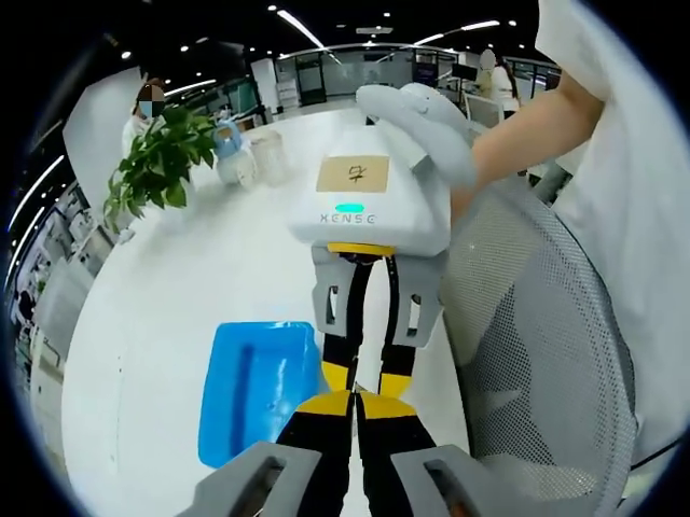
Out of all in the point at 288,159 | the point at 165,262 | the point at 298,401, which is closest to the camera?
the point at 298,401

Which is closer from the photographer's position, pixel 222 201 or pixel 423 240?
pixel 423 240

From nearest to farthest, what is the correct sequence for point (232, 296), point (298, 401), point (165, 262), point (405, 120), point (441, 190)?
point (405, 120), point (441, 190), point (298, 401), point (232, 296), point (165, 262)

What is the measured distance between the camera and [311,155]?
0.647 m

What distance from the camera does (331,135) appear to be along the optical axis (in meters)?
0.785

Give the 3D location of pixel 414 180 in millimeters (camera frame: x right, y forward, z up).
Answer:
(20, 72, 35)

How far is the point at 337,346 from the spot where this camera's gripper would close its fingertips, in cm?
4.4

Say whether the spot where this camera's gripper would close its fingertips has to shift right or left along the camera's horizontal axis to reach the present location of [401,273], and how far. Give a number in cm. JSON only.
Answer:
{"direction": "right", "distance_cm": 2.3}

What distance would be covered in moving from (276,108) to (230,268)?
569.9 cm

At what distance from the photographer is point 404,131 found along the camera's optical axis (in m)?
0.068

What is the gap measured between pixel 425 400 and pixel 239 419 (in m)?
0.215

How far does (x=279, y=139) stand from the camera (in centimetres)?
45.9

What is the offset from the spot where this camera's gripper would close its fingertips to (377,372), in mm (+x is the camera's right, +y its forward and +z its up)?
(20, 127, -46)

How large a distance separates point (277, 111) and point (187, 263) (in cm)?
562.5

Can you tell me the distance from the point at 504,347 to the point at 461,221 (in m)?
0.180

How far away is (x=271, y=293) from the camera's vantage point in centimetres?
32.4

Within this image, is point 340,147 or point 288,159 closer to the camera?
point 340,147

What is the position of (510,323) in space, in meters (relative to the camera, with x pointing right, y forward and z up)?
(0.174, 0.212, -0.049)

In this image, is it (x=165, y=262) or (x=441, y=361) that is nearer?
(x=441, y=361)

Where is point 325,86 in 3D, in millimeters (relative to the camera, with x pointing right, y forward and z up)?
(-761, 3920, 4620)

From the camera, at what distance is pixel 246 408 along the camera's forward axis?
215 millimetres

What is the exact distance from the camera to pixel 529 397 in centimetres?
15.5

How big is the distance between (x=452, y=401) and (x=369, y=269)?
0.586 feet

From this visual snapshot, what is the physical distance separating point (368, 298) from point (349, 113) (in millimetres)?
1288

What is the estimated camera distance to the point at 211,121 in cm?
43.0

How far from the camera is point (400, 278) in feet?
0.444

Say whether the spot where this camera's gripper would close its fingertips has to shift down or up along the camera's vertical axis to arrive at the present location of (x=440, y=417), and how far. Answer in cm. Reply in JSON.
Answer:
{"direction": "down", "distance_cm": 8.9}
